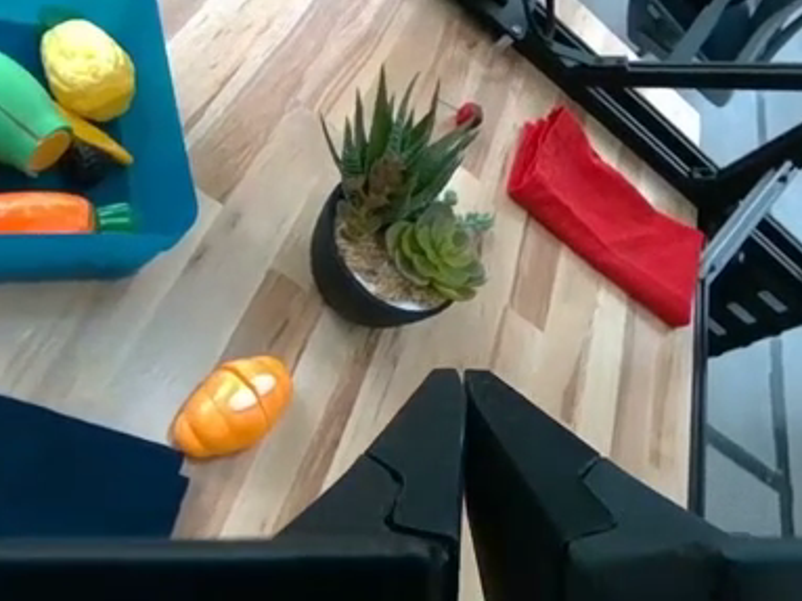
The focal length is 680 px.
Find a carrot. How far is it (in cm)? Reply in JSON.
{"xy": [19, 214], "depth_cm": 31.9}
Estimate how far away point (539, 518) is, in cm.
6.6
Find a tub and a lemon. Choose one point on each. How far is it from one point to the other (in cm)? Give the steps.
Tub: at (164, 168), depth ≈ 36.4 cm
Lemon: at (86, 65), depth ≈ 36.2 cm
Difference across the image ≈ 6.9 cm
Depth difference = 36.4 − 36.2 = 0.2 cm
Distance = √(difference across the image² + depth difference²) = √(6.9² + 0.2²) = 6.9 cm
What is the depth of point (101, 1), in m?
0.395
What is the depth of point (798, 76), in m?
0.659
